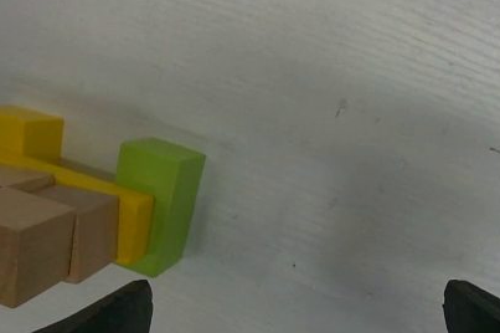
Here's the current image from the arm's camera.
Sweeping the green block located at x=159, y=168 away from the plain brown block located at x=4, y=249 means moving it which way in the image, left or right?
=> Right
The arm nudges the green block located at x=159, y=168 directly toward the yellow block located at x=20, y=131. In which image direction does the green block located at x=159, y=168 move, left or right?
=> Left
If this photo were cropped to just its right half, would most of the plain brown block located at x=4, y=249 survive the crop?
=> No
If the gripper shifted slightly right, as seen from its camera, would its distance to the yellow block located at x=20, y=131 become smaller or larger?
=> Larger
